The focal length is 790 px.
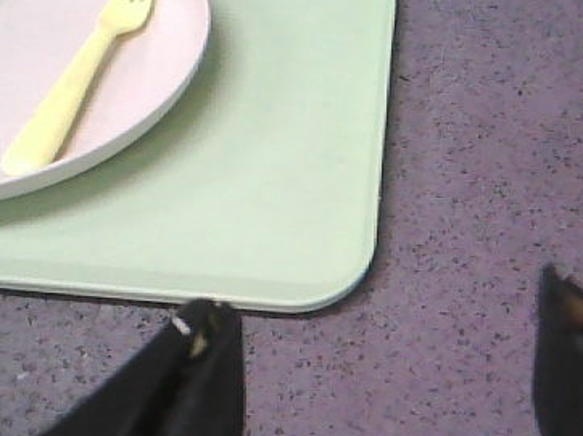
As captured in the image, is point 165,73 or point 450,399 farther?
point 165,73

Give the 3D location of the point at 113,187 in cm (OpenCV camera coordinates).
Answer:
(-8.2, -1.5, 37.8)

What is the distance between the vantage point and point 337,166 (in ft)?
1.25

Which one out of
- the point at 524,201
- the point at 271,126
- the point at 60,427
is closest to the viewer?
the point at 60,427

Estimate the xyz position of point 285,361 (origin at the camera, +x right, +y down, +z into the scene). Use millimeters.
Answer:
(-2, 56, 324)

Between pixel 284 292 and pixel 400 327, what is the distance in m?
0.05

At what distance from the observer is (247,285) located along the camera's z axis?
1.122 ft

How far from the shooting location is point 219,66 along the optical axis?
429mm

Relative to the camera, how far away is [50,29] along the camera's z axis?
1.459ft

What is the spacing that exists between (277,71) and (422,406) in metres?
0.20

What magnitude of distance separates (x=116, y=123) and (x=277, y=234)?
105mm

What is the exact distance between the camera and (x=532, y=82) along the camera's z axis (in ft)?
1.38

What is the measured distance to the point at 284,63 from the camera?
0.43 meters

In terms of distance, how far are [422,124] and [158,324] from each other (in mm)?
165

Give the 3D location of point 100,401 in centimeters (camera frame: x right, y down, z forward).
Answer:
(-2.0, 1.9, 8.9)

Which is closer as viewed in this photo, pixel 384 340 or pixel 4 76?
pixel 384 340

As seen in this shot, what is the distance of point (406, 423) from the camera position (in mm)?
307

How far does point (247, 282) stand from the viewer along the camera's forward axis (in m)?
0.34

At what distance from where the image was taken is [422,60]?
0.43 meters

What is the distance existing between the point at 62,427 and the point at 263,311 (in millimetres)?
253

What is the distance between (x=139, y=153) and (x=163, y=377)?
1.011 ft

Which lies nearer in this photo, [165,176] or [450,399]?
[450,399]

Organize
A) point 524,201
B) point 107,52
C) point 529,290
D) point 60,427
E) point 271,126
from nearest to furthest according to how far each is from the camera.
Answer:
1. point 60,427
2. point 529,290
3. point 524,201
4. point 271,126
5. point 107,52
